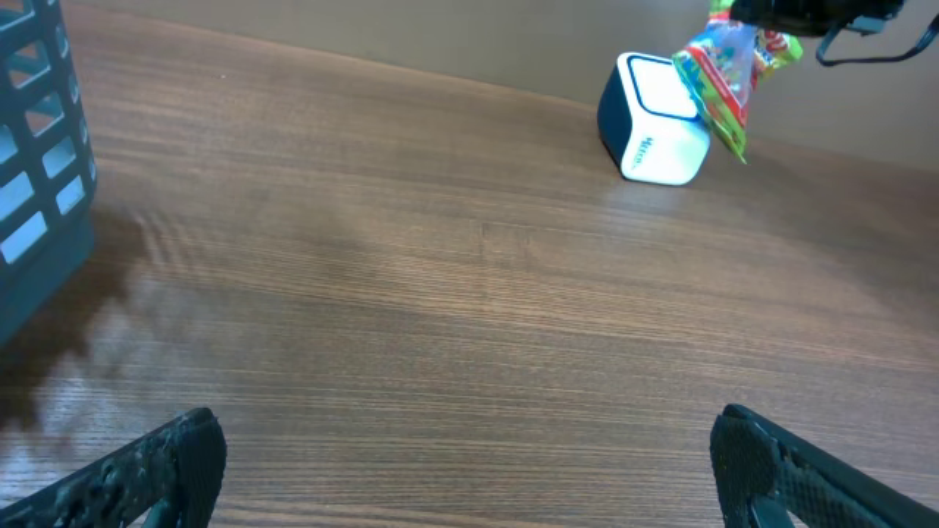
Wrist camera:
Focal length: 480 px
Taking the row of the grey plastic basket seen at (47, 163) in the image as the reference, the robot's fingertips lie below it.
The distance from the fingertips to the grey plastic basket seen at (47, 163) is 24.2cm.
